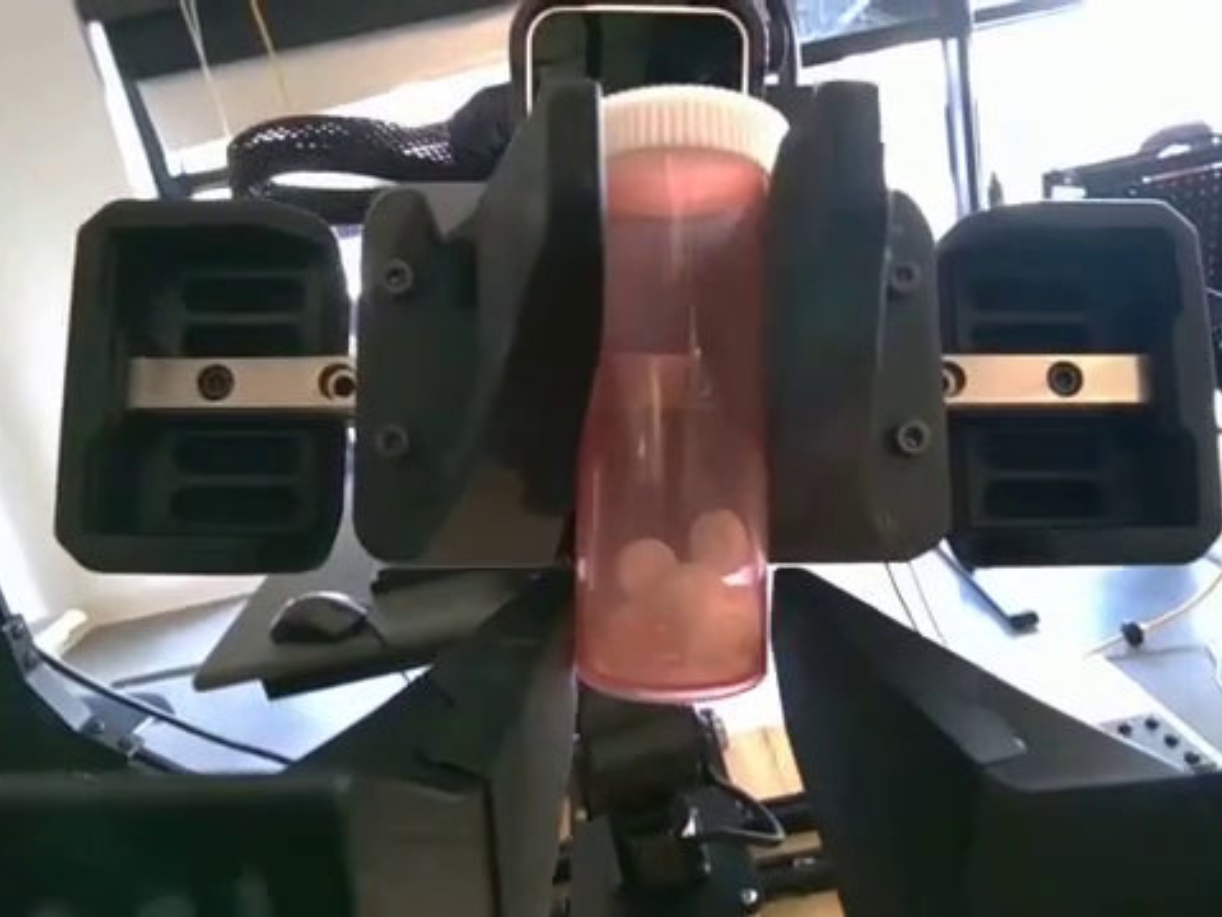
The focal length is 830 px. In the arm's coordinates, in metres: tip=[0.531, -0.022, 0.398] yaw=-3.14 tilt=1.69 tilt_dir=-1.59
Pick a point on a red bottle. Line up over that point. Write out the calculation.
Red bottle: at (668, 406)
Spot straight below the gripper: (691, 598)
Offset right in the image ≈ 0.001 m
Offset up in the image ≈ -0.002 m
Image right, in the arm's axes = (cos(yaw), sin(yaw)) = (cos(-3.14), sin(-3.14)) = (-1.000, -0.002)
Image up, in the arm's axes = (-sin(yaw), cos(yaw)) = (0.002, -1.000)
Move = offset right · image right + offset up · image up = 0.001 · (-1.000, -0.002) + (-0.002) · (0.002, -1.000) = (-0.001, 0.002) m
New position = tip + move = (0.531, -0.022) + (-0.001, 0.002) = (0.530, -0.020) m
Length of the move = √((-0.001)² + 0.002²) = 0.002 m
Lined up before moving (within 0.02 m)? 0.002 < 0.02, so yes
